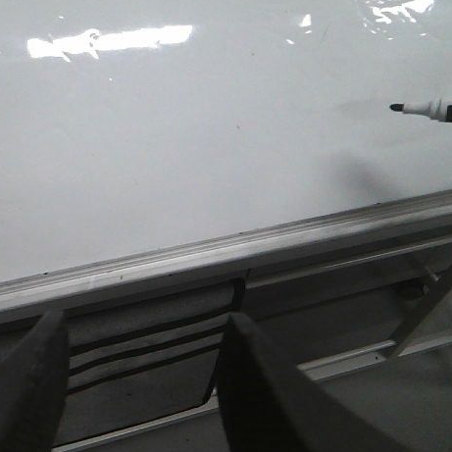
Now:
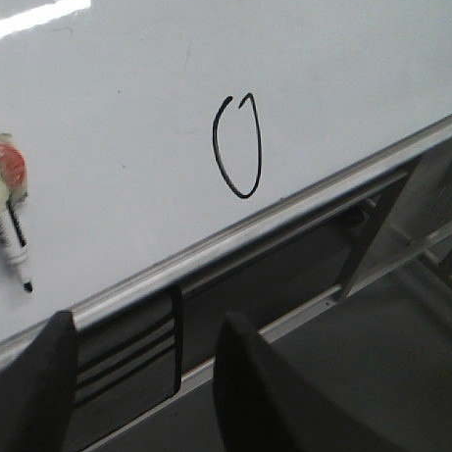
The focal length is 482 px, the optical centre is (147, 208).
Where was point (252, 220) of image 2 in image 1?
[344, 217]
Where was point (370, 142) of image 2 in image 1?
out of view
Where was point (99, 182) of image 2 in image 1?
[211, 135]
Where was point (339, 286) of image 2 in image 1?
[393, 342]
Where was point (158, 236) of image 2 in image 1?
[250, 206]
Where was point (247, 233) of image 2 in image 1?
[337, 228]
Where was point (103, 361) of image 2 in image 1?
[153, 335]
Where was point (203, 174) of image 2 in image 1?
[309, 155]
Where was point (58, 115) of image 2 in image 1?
[191, 59]
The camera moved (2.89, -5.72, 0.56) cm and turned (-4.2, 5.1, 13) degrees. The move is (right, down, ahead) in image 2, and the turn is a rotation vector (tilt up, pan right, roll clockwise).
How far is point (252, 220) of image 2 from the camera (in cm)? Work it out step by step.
Match in image 1: (344, 217)
Lens distortion: small
Without the rotation = (344, 217) rotated by (4.2, -5.1, -13) degrees = (290, 144)
Shift in y = 144 - 220 = -76 px
Pixels from centre = 144 - 208 = -64 px
Depth = (focal length * move down - pixels from centre * move ahead) / shift = (482 * (-5.72) - (-64) * 0.56) / (-76) = (-2757.04 - (-35.84)) / (-76) = -2721.2 / (-76) = 35.8 cm
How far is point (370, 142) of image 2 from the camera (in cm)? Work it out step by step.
Match in image 1: out of view, so can't triangulate
Estimated depth ~ 38.0 cm
